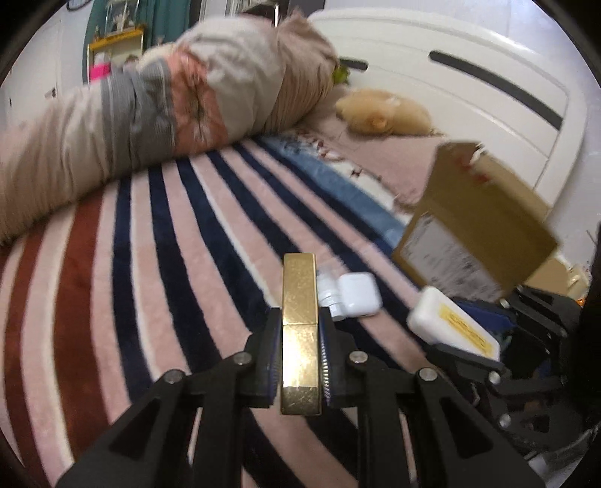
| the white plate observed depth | No white plate in view |
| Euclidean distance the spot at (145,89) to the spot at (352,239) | 47.7 centimetres |
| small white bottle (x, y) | (329,297) |
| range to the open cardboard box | 16.5 centimetres |
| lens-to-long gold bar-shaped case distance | 11.5 centimetres |
